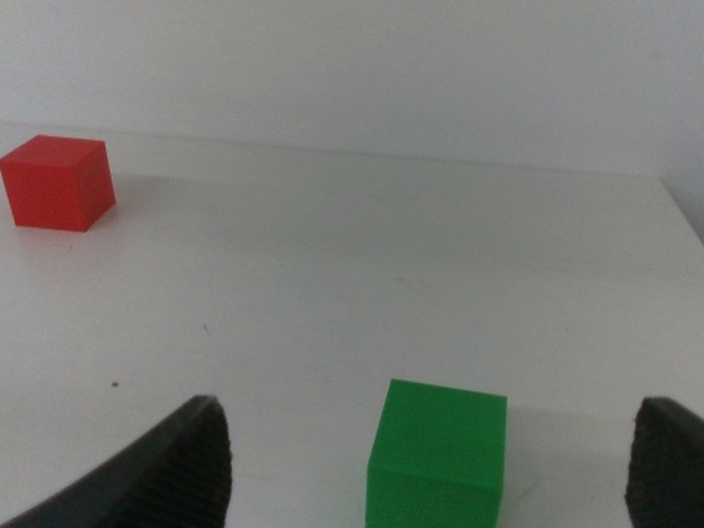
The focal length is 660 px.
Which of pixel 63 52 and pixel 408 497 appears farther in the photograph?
pixel 63 52

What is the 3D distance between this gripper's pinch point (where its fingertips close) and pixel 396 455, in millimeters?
136

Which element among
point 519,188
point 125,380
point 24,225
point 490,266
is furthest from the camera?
point 519,188

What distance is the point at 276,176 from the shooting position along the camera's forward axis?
588 mm

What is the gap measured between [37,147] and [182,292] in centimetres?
17.8

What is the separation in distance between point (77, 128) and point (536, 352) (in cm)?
50.0

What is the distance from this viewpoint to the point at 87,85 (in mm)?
638

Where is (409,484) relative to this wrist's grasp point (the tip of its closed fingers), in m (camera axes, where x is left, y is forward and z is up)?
(-0.007, 0.126, -0.049)

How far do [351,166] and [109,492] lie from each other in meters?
0.544

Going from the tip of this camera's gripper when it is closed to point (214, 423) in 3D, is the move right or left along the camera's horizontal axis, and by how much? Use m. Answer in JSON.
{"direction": "left", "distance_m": 0.036}

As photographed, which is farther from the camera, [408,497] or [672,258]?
[672,258]

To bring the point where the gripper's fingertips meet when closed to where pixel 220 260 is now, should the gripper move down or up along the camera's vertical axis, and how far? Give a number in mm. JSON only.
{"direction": "up", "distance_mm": 35}

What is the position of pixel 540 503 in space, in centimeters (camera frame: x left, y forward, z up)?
(-8.3, 29.0, -10.6)

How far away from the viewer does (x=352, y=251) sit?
47.8 centimetres

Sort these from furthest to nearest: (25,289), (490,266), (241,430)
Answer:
(490,266), (25,289), (241,430)

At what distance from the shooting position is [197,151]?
632 millimetres

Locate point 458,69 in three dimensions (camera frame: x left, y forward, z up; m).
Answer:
(-0.095, 0.587, 0.173)

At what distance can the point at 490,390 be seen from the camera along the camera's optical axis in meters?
0.354

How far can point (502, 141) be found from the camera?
2.026 feet

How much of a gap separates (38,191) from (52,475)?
25.3 cm

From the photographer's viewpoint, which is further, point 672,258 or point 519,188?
point 519,188

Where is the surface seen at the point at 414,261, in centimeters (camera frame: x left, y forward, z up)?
(-4.4, 46.8, 0.2)

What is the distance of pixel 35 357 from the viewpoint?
14.52 inches

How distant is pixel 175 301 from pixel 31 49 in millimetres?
355

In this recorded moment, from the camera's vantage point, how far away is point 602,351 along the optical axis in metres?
0.386

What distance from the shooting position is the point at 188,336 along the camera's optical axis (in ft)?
1.273

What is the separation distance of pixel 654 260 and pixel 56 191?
17.18 inches
